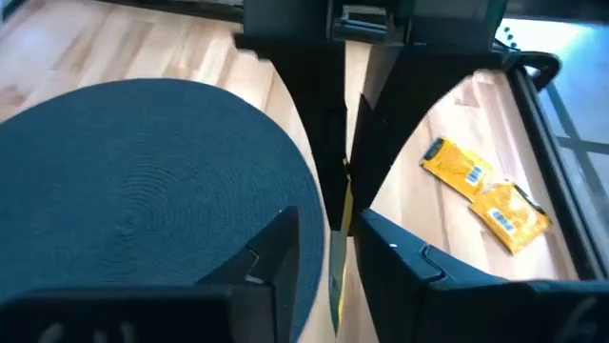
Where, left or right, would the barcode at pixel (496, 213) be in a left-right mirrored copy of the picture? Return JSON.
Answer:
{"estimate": "left"}
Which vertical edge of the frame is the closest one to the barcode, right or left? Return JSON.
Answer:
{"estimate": "right"}
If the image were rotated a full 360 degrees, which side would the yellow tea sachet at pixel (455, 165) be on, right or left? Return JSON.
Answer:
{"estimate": "right"}
